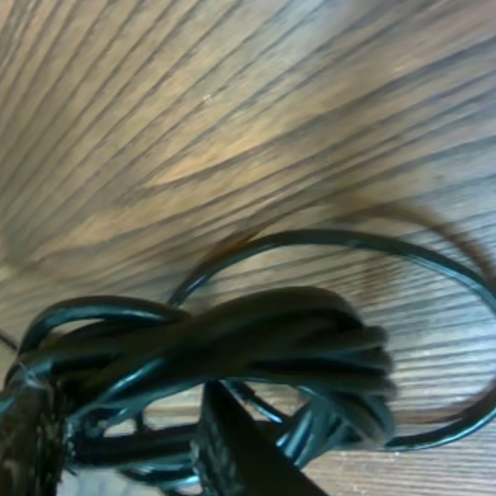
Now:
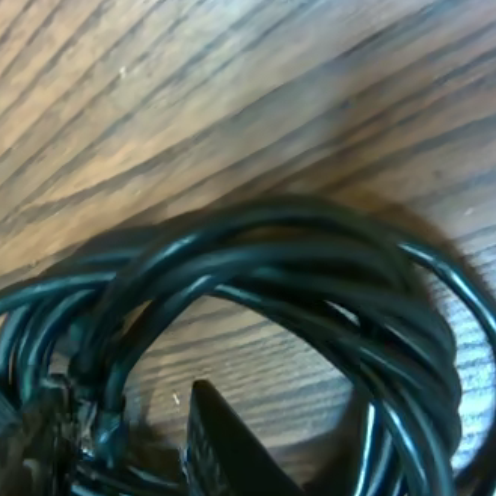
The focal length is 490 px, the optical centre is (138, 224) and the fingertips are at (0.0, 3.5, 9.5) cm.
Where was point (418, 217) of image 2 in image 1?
[425, 206]
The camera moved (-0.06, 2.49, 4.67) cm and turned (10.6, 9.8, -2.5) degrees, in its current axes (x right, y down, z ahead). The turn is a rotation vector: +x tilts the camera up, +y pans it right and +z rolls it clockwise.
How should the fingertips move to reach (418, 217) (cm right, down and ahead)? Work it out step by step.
In image 1: (425, 206)
Lens distortion: small
With the camera's turn undone = (425, 206) rotated by (-10.6, -9.8, 2.5) degrees = (323, 305)
Parallax in x = 323 - 418 = -95 px
Pixels from centre = 323 - 138 = 185 px
Depth = (focal length * move right - pixels from centre * move ahead) / parallax = (490 * (-0.06) - 185 * 4.67) / (-95) = (-29.4 - 863.95) / (-95) = -893.35 / (-95) = 9.4 cm
Right of the camera = (x - centre x) * depth / focal length = (418 - 138) * 9.4 / 490 = 5.4 cm
Down from the camera = (y - centre y) * depth / focal length = (217 - 224) * 9.4 / 490 = -0.1 cm
Offset = (right, down, depth) - fingertips = (5.4, -0.1, 9.4) - (0.0, 3.5, 9.5) = (5.4, -3.6, -0.1) cm
Would the fingertips close on that exact spot? no
